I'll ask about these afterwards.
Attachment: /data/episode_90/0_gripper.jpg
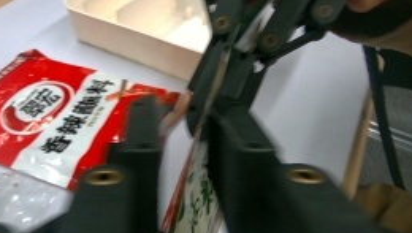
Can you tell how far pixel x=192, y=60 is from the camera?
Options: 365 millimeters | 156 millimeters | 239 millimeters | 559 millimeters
365 millimeters
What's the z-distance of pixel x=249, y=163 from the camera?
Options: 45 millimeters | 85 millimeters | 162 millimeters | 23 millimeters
85 millimeters
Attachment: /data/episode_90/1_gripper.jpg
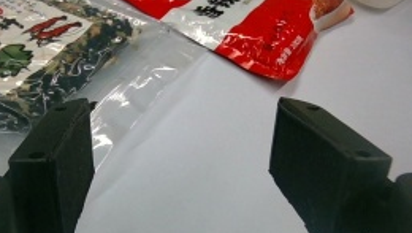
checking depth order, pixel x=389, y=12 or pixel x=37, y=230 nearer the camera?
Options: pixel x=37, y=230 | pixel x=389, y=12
pixel x=37, y=230
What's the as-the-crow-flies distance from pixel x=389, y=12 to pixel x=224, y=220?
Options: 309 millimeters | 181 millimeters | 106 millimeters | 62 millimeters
309 millimeters
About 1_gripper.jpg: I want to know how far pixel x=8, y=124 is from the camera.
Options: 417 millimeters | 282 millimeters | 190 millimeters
190 millimeters
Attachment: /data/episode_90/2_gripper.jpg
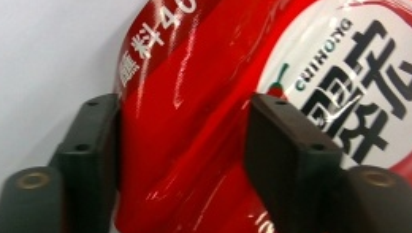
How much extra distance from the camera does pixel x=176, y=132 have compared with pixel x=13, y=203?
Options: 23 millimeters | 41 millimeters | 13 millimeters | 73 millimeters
41 millimeters
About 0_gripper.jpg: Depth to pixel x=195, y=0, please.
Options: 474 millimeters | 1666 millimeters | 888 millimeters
474 millimeters
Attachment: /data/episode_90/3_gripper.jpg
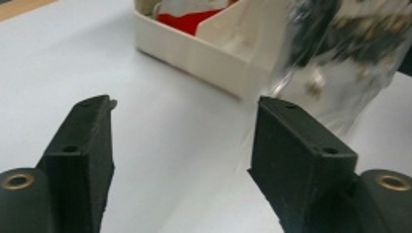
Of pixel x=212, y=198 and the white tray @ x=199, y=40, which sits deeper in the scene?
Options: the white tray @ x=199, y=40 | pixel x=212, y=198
the white tray @ x=199, y=40
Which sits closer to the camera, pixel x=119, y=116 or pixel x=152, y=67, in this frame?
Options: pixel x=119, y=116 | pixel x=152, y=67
pixel x=119, y=116
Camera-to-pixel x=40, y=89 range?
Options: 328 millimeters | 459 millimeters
328 millimeters
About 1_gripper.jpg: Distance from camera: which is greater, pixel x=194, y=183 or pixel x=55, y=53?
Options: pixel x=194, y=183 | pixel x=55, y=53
pixel x=55, y=53
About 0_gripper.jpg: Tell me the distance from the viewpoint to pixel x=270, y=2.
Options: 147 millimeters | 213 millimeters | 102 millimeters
147 millimeters
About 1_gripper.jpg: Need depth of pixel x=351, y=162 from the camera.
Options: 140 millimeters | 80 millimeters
80 millimeters
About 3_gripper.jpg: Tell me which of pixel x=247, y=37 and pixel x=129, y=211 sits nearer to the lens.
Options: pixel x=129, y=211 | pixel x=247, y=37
pixel x=129, y=211
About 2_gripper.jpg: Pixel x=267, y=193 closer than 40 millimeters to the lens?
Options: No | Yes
No
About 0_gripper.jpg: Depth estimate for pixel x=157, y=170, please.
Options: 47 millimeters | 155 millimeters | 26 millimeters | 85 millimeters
85 millimeters
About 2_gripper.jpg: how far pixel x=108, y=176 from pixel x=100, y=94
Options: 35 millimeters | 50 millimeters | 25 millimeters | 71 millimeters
35 millimeters
